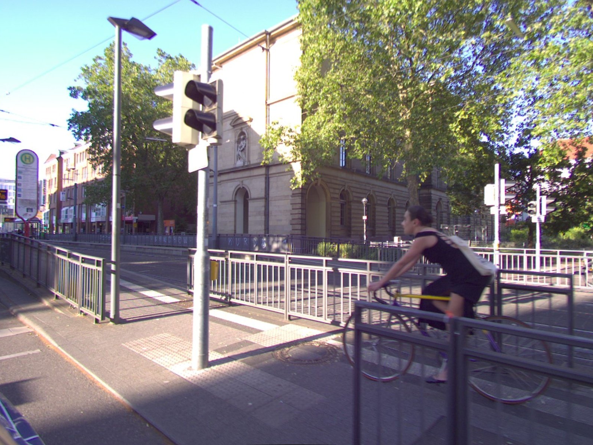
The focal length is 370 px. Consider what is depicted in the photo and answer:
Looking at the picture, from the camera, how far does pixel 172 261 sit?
16758 millimetres

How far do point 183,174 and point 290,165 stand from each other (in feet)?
62.0

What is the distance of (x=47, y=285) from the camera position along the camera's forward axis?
7325 millimetres

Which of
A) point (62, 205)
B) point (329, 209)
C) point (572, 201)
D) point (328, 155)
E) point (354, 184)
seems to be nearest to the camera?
point (328, 155)

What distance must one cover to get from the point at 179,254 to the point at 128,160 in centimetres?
2388

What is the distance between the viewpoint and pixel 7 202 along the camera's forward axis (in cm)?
2051

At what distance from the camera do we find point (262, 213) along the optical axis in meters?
27.6

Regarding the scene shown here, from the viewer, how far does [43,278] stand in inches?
302

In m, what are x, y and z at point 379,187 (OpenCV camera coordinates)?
(7.61, -3.13, 33.98)

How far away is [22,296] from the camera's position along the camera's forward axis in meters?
7.47

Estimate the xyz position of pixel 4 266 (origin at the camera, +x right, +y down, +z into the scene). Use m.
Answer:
(-8.29, 1.21, 10.44)

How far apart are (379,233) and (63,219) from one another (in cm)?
6636

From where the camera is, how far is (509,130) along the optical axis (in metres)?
19.4

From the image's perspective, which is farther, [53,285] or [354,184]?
[354,184]

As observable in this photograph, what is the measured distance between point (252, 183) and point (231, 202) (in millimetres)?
2919

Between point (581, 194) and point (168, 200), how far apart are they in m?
42.1

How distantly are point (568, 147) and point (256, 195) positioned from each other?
19.2 m

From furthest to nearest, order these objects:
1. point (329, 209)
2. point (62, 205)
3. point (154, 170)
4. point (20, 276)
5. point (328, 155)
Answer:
1. point (62, 205)
2. point (154, 170)
3. point (329, 209)
4. point (328, 155)
5. point (20, 276)

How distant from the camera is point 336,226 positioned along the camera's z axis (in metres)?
28.5

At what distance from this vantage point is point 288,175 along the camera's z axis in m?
26.2

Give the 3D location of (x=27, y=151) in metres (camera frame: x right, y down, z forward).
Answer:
(-7.77, -1.98, 10.61)

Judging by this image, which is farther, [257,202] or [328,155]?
[257,202]

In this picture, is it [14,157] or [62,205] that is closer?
[14,157]
